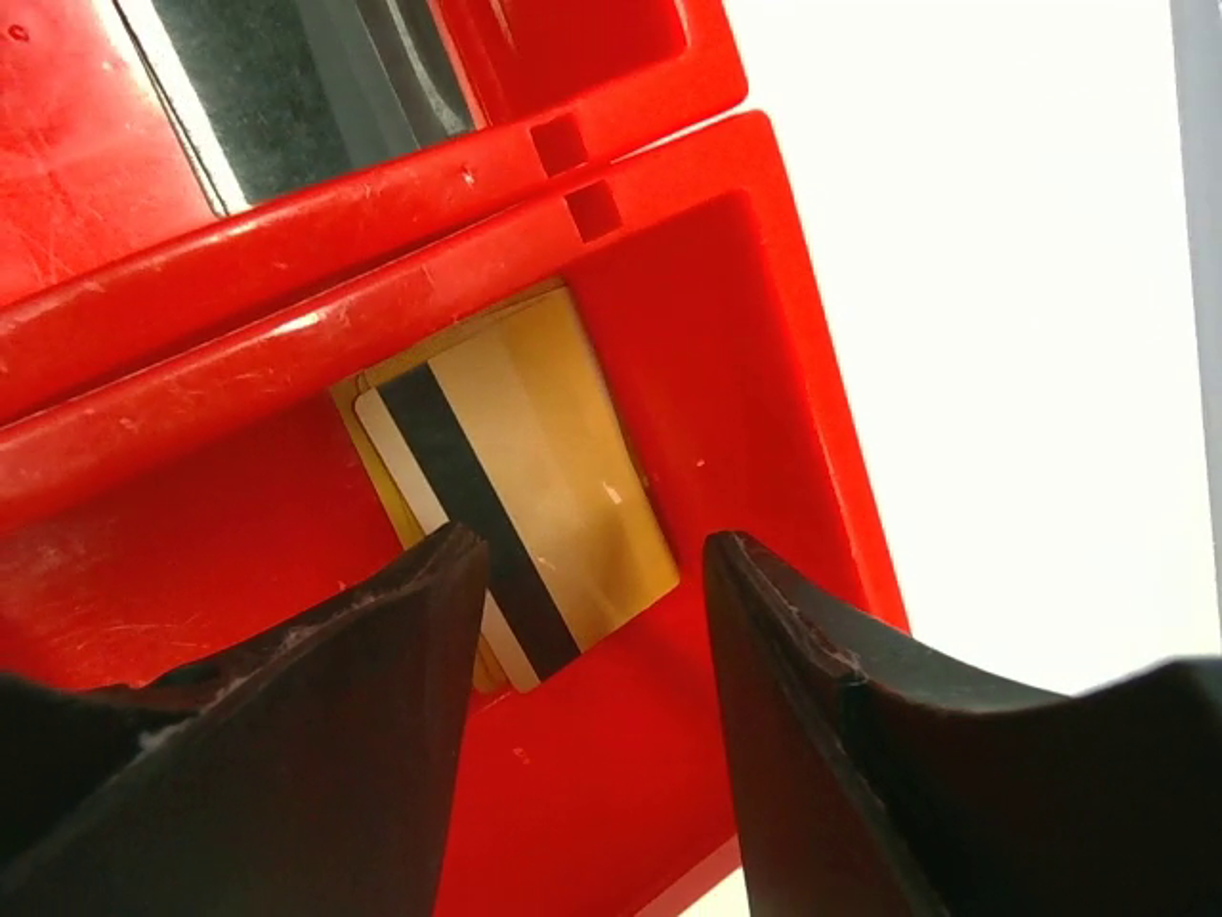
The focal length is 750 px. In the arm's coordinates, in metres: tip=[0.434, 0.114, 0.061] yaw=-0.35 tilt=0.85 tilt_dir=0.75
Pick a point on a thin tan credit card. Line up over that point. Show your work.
Thin tan credit card: at (499, 438)
Spot straight below the gripper: (527, 512)
Offset right in the picture ≈ -0.007 m
Offset up in the picture ≈ 0.018 m
Picture right, in the arm's axes = (cos(yaw), sin(yaw)) = (cos(-0.35), sin(-0.35)) = (0.939, -0.343)
Picture up, in the arm's axes = (-sin(yaw), cos(yaw)) = (0.343, 0.939)
Move = offset right × picture right + offset up × picture up = -0.007 × (0.939, -0.343) + 0.018 × (0.343, 0.939) = (0.000, 0.019) m
New position = tip + move = (0.434, 0.114) + (0.000, 0.019) = (0.434, 0.133) m
Length of the move = √(0.000² + 0.019²) = 0.019 m
Lined up already (within 0.02 m)? 0.019 < 0.02, so yes
